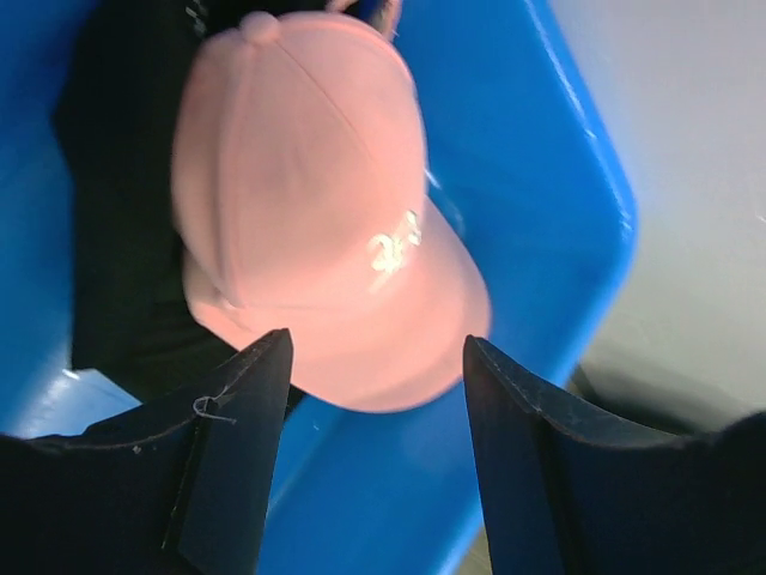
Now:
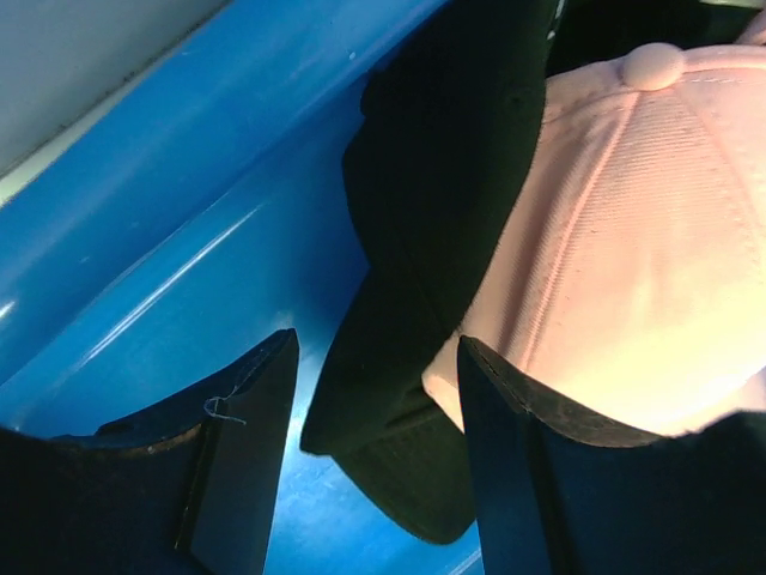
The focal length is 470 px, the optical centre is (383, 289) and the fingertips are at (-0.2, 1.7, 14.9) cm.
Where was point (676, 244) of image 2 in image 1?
[304, 141]
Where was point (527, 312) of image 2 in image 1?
[224, 223]
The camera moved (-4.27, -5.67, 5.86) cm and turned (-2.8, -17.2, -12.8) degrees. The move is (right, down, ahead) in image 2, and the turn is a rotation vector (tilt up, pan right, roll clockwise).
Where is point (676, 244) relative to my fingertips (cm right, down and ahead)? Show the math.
Same point in image 1: (304, 141)
Lens distortion: small
Without the rotation = (304, 141) rotated by (2.8, 17.2, 12.8) degrees = (483, 116)
Shift in x = 483 - 676 = -193 px
Pixels from centre = 483 - 383 = 100 px
Depth = (focal length × move right - pixels from centre × move ahead) / shift = (470 × (-4.27) - 100 × 5.86) / (-193) = (-2006.9 - 586) / (-193) = -2592.9 / (-193) = 13.4 cm
Right of the camera ≈ 8.5 cm
Down from the camera ≈ -1.3 cm
Offset = (right, down, depth) - fingertips = (8.5, -1.3, 13.4) - (-0.2, 1.7, 14.9) = (8.7, -3.0, -1.5) cm
Is that point where the fingertips would close? no
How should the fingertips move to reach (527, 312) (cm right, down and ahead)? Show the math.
Same point in image 1: (224, 223)
Lens distortion: small
Without the rotation = (224, 223) rotated by (2.8, 17.2, 12.8) degrees = (389, 186)
Shift in x = 389 - 527 = -138 px
Pixels from centre = 389 - 383 = 6 px
Depth = (focal length × move right - pixels from centre × move ahead) / shift = (470 × (-4.27) - 6 × 5.86) / (-138) = (-2006.9 - 35.16) / (-138) = -2042.06 / (-138) = 14.8 cm
Right of the camera = (x - centre x) × depth / focal length = (527 - 383) × 14.8 / 470 = 4.5 cm
Down from the camera = (y - centre y) × depth / focal length = (312 - 289) × 14.8 / 470 = 0.7 cm
Offset = (right, down, depth) - fingertips = (4.5, 0.7, 14.8) - (-0.2, 1.7, 14.9) = (4.7, -1.0, -0.1) cm
Is that point where the fingertips would close? maybe
